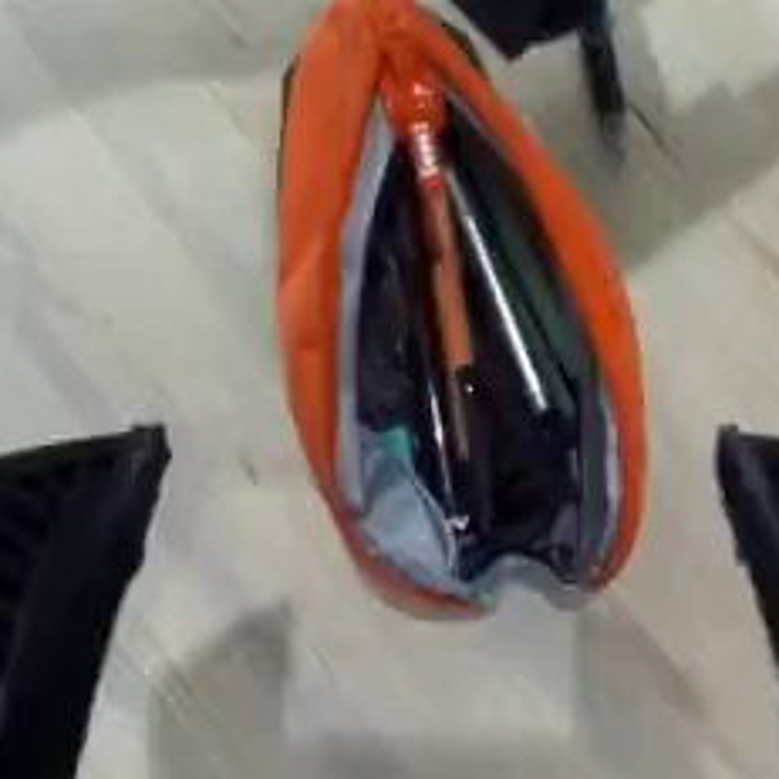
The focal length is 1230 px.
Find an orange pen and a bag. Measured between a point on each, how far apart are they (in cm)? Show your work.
Orange pen: at (423, 197), depth ≈ 40.9 cm
Bag: at (467, 295), depth ≈ 43.9 cm
Gap across the image ≈ 3.5 cm
Depth gap = 43.9 − 40.9 = 3.0 cm
Distance = √(gap across the image² + depth gap²) = √(3.5² + 3.0²) = 4.6 cm
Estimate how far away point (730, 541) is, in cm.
46.8
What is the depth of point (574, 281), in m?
0.38
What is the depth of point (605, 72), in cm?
49.7
